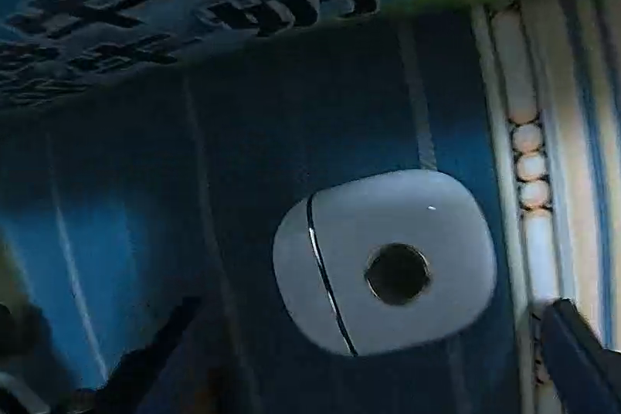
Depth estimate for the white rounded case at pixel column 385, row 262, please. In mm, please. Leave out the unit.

117

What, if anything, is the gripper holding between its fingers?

nothing

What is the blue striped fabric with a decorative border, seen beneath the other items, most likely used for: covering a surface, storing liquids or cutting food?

covering a surface

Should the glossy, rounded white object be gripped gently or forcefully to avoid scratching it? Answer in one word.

gently

